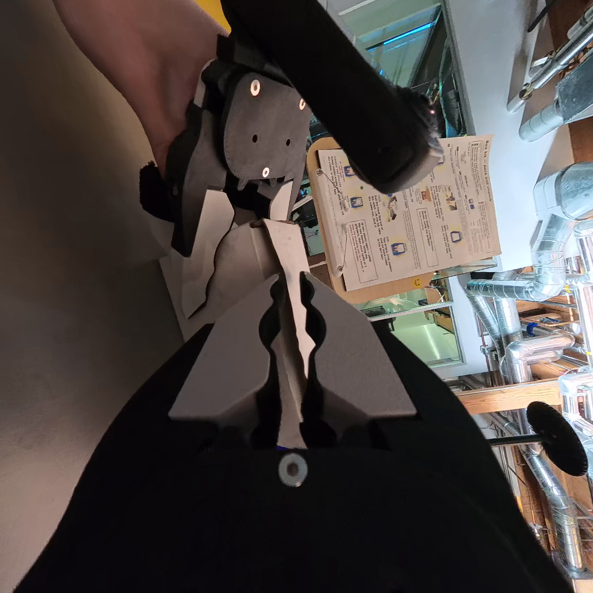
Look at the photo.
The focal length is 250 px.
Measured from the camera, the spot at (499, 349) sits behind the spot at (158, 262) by 10.3 feet.
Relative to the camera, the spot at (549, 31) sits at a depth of 7.4 feet.
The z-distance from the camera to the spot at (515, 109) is 7.6 feet.
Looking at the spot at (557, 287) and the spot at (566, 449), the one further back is the spot at (557, 287).
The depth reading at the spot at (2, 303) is 0.3 feet.
